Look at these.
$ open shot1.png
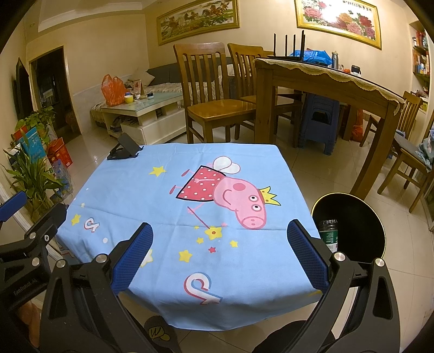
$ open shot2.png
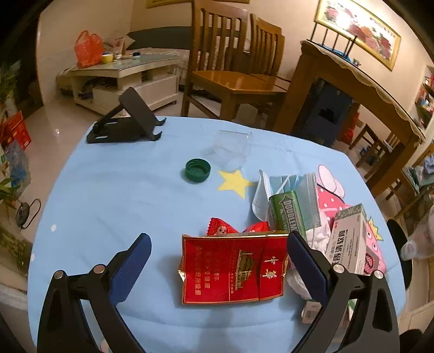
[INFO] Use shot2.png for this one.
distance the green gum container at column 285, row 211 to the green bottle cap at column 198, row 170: 11.9 centimetres
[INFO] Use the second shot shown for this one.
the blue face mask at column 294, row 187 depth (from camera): 17.9 centimetres
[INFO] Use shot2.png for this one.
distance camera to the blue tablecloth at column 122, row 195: 17.5 centimetres
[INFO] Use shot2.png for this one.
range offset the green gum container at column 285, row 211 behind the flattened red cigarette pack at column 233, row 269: 2.9 centimetres
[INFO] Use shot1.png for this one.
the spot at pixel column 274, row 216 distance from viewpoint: 30.6 centimetres
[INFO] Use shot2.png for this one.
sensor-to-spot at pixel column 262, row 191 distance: 19.4 centimetres
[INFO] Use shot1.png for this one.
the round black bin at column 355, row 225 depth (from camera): 35.7 centimetres
